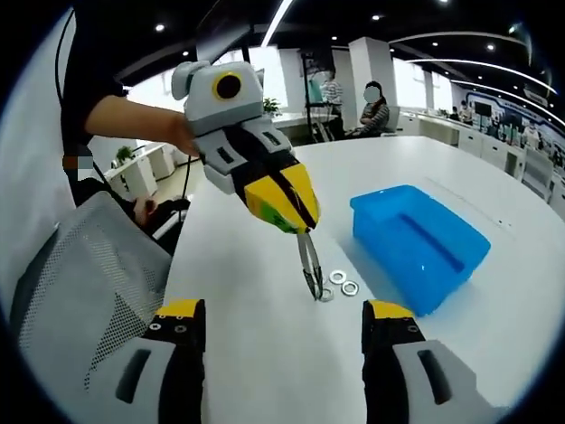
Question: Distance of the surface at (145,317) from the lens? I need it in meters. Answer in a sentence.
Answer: The surface at (145,317) sits about 0.172 metres away.

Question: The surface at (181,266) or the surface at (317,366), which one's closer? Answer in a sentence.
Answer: The surface at (317,366) is closer.

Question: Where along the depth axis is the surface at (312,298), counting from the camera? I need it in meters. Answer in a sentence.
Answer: I'd estimate 0.179 metres.

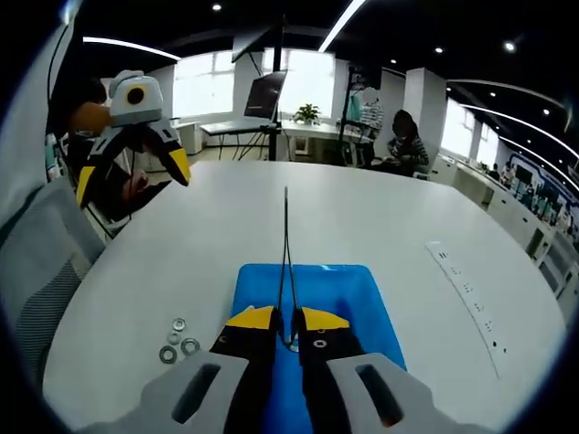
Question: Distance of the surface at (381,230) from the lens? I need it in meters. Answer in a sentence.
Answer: The surface at (381,230) sits about 0.327 metres away.

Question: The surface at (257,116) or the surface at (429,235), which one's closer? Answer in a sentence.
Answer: The surface at (429,235) is closer.

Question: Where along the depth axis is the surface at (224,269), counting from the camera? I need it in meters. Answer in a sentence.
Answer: I'd estimate 0.223 metres.

